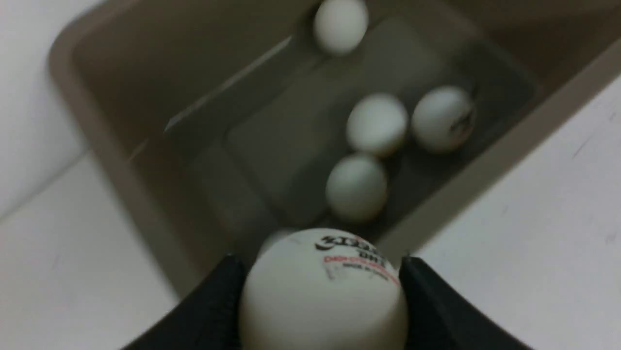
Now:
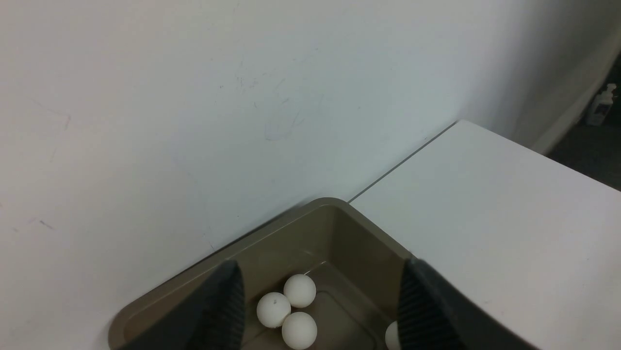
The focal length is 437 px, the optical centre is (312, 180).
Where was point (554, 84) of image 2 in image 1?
out of view
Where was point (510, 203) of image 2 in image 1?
out of view
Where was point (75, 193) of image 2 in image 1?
out of view
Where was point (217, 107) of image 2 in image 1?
out of view
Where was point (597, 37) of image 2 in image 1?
out of view
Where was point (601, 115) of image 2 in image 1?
out of view
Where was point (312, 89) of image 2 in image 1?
out of view
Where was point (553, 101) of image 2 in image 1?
out of view
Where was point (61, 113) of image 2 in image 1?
out of view
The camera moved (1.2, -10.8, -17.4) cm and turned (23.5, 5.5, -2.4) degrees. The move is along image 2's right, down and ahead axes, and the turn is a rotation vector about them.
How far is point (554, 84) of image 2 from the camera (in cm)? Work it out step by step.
Match in image 1: out of view, so can't triangulate
Depth: about 134.7 cm
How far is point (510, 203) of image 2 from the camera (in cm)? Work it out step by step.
Match in image 1: out of view, so can't triangulate
Depth: about 71.7 cm
